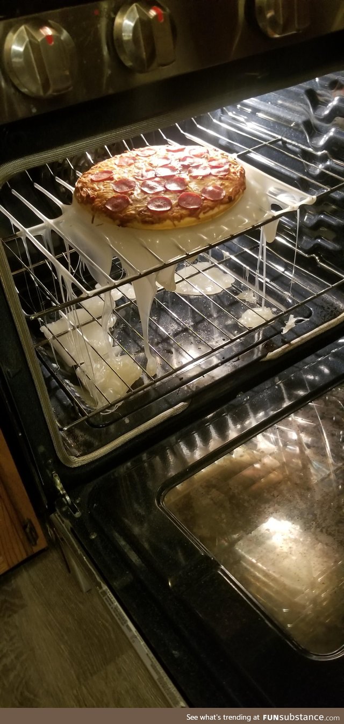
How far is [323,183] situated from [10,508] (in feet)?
3.08

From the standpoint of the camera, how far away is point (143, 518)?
3.35 ft

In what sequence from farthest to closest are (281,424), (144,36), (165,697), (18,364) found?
1. (281,424)
2. (165,697)
3. (18,364)
4. (144,36)

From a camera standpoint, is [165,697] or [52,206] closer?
[165,697]

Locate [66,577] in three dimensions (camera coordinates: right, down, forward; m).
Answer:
(-0.22, 0.45, 1.17)

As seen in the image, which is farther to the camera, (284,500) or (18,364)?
(284,500)

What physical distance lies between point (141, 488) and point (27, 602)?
0.35m

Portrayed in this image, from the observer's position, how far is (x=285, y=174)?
1.25m

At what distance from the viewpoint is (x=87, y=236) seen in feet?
3.44

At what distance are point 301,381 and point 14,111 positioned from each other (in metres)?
0.85

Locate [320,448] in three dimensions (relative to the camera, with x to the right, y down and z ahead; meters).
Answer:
(0.30, 0.18, 1.13)

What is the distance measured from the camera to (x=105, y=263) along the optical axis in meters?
1.02

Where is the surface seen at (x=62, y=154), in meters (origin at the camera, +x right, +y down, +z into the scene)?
(-0.13, -0.25, 0.67)

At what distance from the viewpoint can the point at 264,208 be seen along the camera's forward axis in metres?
1.09

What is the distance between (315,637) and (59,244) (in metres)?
0.98

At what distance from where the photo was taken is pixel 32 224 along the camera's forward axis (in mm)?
1239

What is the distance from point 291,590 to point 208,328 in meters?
0.60

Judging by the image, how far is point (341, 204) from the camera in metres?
1.21

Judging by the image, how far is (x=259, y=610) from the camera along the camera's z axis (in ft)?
2.93

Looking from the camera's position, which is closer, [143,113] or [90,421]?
[143,113]

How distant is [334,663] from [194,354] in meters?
0.65

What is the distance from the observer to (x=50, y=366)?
47.1 inches

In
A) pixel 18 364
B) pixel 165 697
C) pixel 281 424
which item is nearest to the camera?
pixel 18 364
